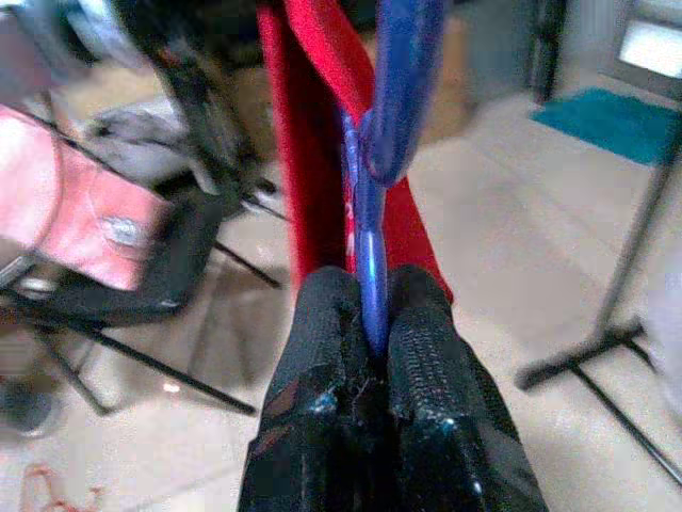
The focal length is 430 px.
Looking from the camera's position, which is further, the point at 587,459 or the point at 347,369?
the point at 587,459

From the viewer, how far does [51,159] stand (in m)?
0.74

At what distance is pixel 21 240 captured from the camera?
0.75m

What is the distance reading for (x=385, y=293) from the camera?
0.244 feet

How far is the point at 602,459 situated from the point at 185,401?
91.4cm

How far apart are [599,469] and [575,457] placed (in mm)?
39

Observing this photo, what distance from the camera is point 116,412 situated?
43.75 inches

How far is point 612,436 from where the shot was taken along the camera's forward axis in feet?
2.66

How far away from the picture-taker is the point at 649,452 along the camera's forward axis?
0.78 meters

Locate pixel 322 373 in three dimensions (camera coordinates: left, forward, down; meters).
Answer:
(0.003, 0.062, 0.017)

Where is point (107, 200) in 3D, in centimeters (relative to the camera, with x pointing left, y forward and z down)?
(43.7, 80.6, -9.8)

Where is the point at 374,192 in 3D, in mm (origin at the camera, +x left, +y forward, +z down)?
(-5, 69, -10)

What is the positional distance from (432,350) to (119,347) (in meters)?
0.96

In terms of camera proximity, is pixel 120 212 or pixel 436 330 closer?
pixel 436 330

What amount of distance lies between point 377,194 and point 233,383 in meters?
1.09

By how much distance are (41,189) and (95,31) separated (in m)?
0.64

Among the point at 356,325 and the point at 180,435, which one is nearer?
the point at 356,325

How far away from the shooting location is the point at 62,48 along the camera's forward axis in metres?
0.24

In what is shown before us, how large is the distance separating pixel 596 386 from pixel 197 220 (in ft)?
2.90

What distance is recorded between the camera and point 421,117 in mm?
58

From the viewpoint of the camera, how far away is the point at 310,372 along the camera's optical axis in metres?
0.06
